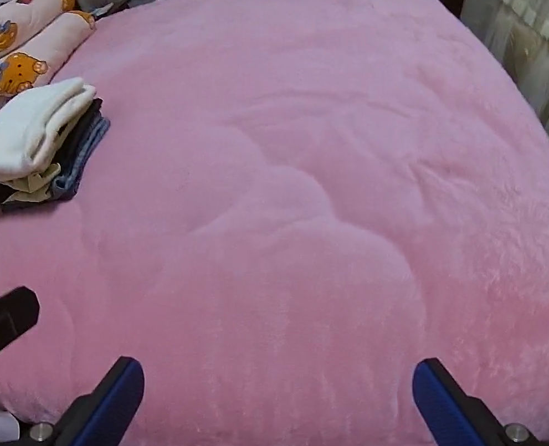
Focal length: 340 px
depth to the point at 480,395: 0.30 m.
the point at 178,13/the point at 211,212 closer to camera: The point at 211,212.
camera-to-point at 118,24 distance: 1.29 m.
est. distance the point at 178,13 to the point at 118,24: 0.37 m.
the point at 438,158 compared to the point at 545,241, nearer: The point at 545,241.
depth of the point at 285,147: 0.56 m.
